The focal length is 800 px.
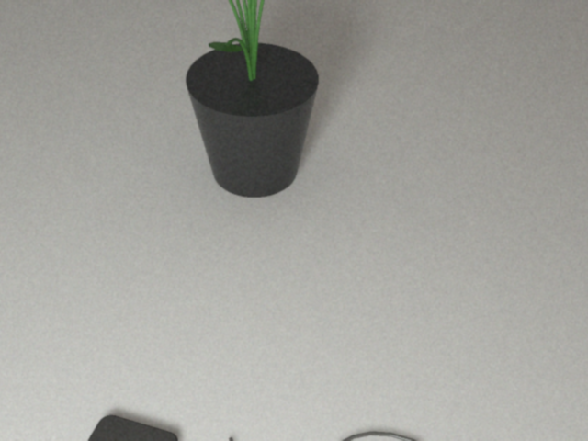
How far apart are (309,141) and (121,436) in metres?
0.458

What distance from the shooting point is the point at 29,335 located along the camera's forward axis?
0.777m

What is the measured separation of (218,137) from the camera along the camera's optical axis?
0.860m

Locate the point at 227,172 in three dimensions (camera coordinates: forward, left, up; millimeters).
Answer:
(902, 75, 54)

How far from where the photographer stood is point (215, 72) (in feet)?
2.884

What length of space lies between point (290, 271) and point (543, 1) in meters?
0.730

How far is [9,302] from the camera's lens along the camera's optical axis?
0.807m

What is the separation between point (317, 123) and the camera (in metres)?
1.032

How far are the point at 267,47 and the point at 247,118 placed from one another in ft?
0.445

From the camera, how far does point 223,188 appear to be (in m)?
0.935

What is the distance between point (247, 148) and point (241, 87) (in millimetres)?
65

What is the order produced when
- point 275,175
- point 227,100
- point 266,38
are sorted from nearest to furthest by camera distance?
1. point 227,100
2. point 275,175
3. point 266,38

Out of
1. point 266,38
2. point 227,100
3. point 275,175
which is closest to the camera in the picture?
point 227,100

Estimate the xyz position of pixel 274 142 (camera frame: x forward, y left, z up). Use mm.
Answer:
(858, 21, 83)

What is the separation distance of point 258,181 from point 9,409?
0.352m

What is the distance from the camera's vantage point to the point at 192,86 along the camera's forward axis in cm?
85.8

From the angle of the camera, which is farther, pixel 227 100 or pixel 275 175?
pixel 275 175

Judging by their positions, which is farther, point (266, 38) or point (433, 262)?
point (266, 38)

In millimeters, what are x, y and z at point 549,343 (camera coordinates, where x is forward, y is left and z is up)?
(775, -251, -121)

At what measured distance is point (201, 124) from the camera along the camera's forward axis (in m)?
0.870

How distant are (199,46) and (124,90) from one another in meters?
0.147

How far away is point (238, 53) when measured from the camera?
90.7 cm
